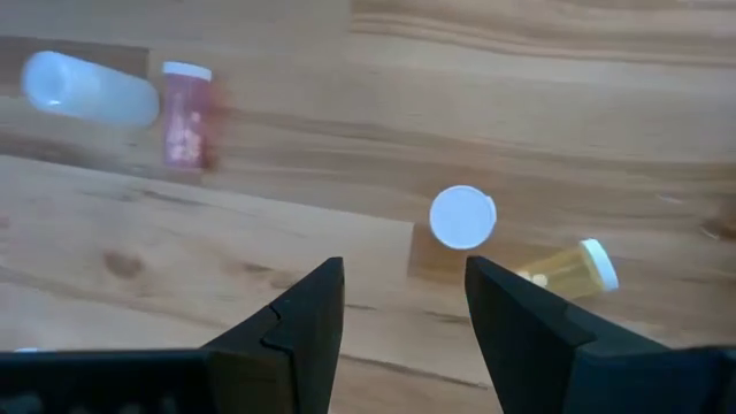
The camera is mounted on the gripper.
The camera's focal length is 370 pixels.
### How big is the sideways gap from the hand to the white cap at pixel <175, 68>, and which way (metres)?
0.13 m left

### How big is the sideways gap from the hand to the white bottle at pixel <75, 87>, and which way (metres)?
0.17 m left

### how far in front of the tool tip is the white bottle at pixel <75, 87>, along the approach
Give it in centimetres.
approx. 11 cm

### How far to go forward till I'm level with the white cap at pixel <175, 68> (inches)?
approx. 6 in

